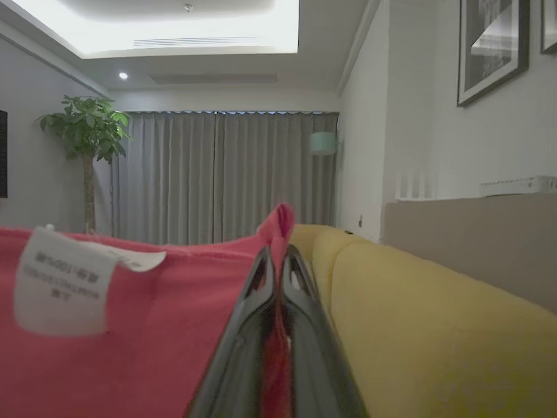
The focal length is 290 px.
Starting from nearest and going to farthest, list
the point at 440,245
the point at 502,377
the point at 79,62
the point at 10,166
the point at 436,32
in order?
the point at 502,377, the point at 440,245, the point at 436,32, the point at 10,166, the point at 79,62

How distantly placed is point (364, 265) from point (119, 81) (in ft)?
12.802

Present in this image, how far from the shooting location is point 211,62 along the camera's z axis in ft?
10.383

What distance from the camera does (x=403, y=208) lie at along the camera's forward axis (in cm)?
145.4

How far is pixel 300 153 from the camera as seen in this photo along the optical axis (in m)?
3.752

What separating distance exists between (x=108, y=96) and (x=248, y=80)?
1.868 meters

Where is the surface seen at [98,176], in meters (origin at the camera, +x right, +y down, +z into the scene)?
(-2.276, -0.407, 3.631)

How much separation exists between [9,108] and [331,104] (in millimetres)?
3254

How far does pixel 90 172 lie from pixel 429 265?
3.476 meters

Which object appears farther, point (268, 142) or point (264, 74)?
point (268, 142)

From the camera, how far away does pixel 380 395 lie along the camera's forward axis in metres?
0.632

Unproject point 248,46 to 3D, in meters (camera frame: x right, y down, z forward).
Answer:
(-0.301, -1.599, 2.942)

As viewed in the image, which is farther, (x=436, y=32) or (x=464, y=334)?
(x=436, y=32)

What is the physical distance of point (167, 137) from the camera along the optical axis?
3847 millimetres

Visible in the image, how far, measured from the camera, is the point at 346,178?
2934 mm

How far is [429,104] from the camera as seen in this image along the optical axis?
173.8 cm

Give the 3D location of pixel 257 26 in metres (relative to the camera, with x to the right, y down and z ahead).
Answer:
(-0.200, -1.715, 2.820)

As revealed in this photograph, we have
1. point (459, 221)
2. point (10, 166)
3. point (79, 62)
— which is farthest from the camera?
point (79, 62)

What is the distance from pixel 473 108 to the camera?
1344 millimetres

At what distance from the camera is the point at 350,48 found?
109.01 inches

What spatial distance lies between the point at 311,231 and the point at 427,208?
173.5 cm

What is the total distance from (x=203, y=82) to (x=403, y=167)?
286.7cm

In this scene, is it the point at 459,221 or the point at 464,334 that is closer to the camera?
the point at 464,334
